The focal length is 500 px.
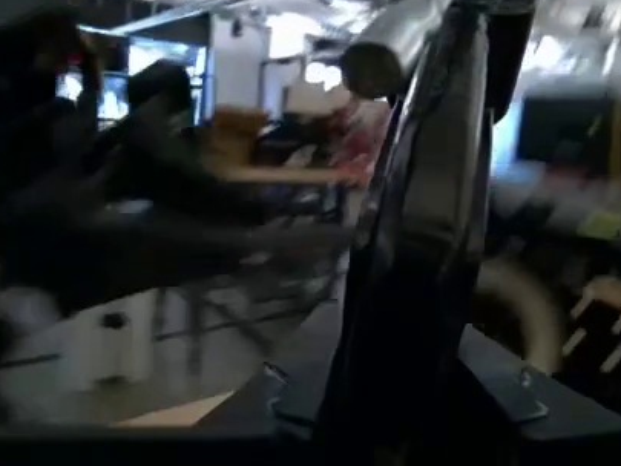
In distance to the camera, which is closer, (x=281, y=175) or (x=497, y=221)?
(x=497, y=221)

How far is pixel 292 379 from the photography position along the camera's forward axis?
0.229 feet

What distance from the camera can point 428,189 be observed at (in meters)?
0.071

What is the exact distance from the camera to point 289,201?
289.6cm

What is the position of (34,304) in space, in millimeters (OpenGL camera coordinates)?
(-104, -27, -192)

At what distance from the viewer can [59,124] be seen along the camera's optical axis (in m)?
0.223

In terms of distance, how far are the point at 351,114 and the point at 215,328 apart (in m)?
1.477

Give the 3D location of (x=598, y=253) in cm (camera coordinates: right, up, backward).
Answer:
(22.6, -1.6, -38.1)

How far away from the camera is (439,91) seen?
7.8 cm

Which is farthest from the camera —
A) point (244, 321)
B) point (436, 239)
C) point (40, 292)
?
point (244, 321)

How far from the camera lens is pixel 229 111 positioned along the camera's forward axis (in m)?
2.337

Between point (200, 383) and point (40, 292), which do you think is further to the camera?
point (200, 383)

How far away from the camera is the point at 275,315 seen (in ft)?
10.736

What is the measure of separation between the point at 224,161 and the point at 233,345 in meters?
1.046

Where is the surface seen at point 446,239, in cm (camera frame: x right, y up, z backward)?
(1.9, -0.1, -6.8)

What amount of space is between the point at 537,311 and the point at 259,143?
2.220m

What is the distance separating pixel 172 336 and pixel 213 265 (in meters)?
2.810

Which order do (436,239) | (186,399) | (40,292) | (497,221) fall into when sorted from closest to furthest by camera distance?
(436,239)
(40,292)
(497,221)
(186,399)

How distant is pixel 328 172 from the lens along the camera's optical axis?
259.3cm

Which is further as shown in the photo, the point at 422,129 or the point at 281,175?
the point at 281,175

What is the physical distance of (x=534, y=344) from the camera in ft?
1.210

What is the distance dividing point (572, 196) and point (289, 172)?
216.1 centimetres

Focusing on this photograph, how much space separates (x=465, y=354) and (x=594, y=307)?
358 millimetres
